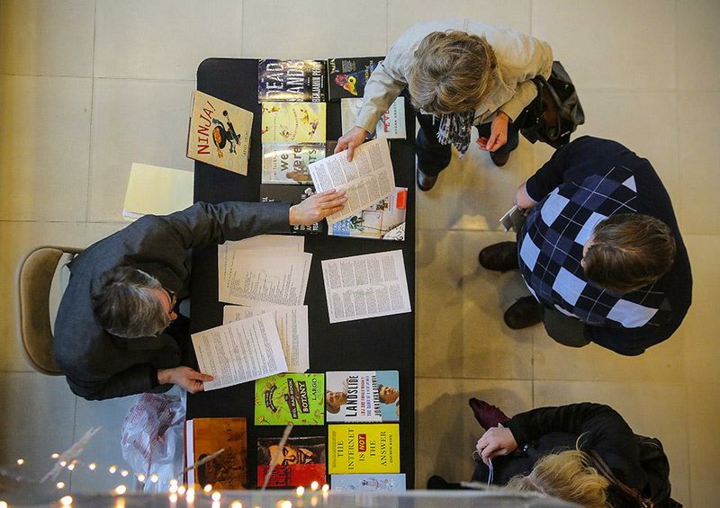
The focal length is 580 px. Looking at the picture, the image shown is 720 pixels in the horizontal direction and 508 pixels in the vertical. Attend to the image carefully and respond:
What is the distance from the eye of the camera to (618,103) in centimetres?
268

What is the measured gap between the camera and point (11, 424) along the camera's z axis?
253 centimetres

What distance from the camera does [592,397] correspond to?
2582 millimetres

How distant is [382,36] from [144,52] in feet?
3.60

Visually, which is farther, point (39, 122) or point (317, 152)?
point (39, 122)

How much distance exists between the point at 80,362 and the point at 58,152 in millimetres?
1291

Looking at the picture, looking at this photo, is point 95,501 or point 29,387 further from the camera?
point 29,387

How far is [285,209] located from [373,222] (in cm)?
29

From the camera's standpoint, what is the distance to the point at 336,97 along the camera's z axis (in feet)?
6.53

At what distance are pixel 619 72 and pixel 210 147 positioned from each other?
192cm

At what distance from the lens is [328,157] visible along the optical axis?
196cm

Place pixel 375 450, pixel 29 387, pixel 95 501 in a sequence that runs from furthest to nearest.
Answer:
pixel 29 387 > pixel 375 450 > pixel 95 501

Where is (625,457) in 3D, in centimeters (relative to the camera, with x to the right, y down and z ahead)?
(78, 59, 170)

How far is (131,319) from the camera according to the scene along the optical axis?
1.67 metres

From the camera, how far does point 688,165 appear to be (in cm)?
266

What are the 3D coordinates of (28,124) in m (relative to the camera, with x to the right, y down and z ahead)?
(-1.50, -0.59, 2.64)

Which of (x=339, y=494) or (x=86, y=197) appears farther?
(x=86, y=197)

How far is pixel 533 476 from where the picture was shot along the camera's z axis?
157 centimetres

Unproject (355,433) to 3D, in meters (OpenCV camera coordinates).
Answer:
(-0.01, 0.59, 1.91)

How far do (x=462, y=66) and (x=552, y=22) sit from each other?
137cm

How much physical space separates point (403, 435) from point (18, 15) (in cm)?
251

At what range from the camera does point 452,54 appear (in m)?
1.61

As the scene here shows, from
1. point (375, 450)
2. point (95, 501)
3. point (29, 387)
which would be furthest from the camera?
point (29, 387)
